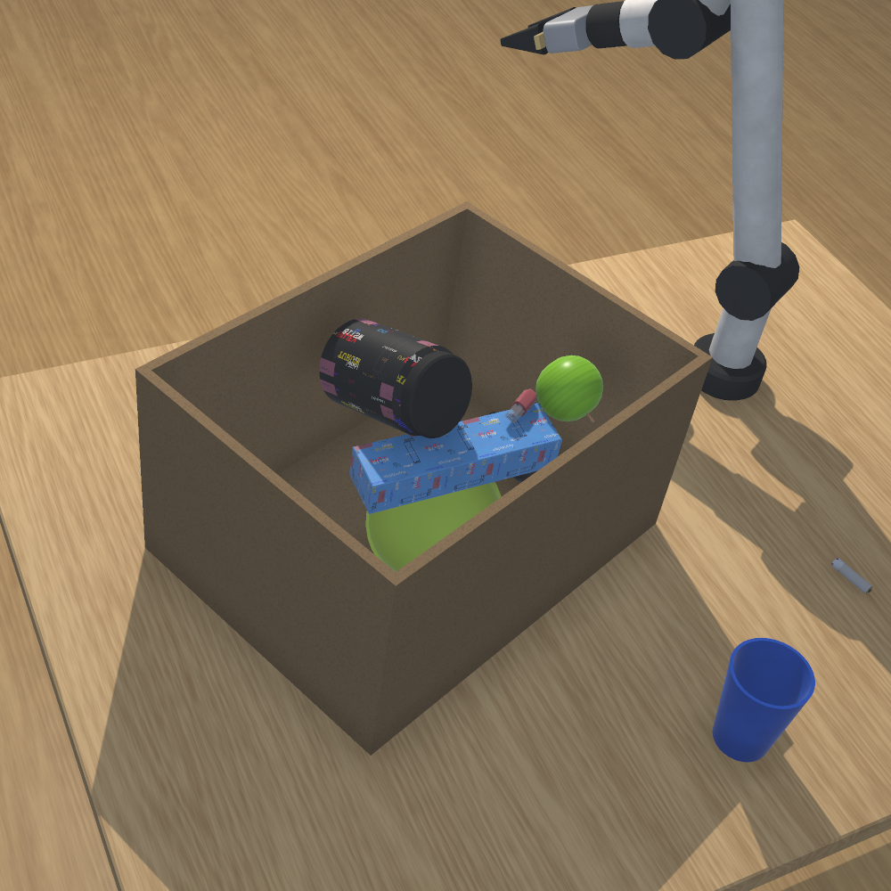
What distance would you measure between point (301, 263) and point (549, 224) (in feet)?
2.00

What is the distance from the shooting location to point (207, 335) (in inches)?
44.02

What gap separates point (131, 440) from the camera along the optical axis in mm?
1326

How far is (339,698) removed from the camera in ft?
3.58

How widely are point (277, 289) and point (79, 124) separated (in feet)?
2.51

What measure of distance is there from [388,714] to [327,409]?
1.164 feet

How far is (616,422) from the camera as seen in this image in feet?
3.62

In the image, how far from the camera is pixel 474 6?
12.659 ft

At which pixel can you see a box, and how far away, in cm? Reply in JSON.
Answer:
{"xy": [453, 459], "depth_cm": 117.1}

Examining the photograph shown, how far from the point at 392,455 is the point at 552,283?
24.2 centimetres

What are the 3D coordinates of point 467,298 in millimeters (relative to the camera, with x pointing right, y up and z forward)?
(22, 150, 1362)

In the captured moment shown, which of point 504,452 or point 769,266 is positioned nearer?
point 504,452

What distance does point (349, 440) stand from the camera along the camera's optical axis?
4.461ft

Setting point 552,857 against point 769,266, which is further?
point 769,266

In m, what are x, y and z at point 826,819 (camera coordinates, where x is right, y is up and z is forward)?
(0.318, -0.312, 1.110)

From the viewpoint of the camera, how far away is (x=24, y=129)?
3.12 meters

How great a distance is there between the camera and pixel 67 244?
283.2cm

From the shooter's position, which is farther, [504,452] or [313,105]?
[313,105]

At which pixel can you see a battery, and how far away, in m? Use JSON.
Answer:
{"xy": [852, 576], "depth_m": 1.300}
